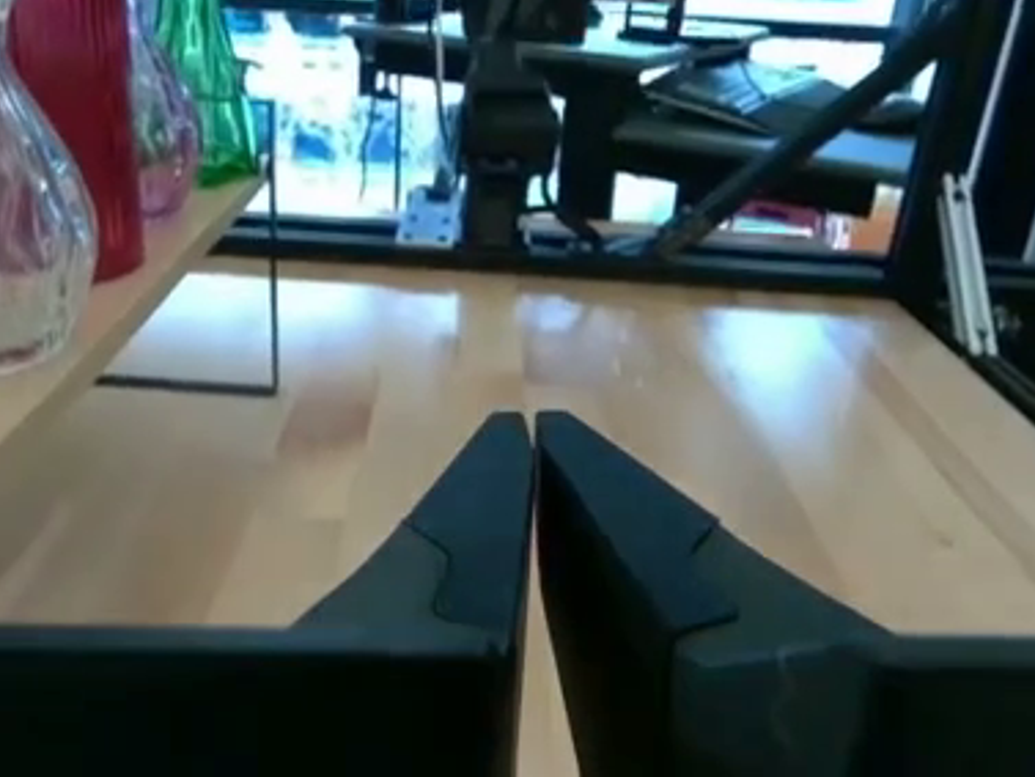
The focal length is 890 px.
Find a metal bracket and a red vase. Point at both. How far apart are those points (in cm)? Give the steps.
Metal bracket: at (967, 284), depth ≈ 68.5 cm
Red vase: at (70, 20), depth ≈ 28.5 cm
Offset in the image plane ≈ 53.4 cm
Depth offset = 68.5 − 28.5 = 40.0 cm
Distance = √(offset in the image plane² + depth offset²) = √(53.4² + 40.0²) = 66.7 cm
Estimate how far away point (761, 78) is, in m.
1.264
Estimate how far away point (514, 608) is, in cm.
6.2
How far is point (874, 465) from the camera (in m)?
0.510
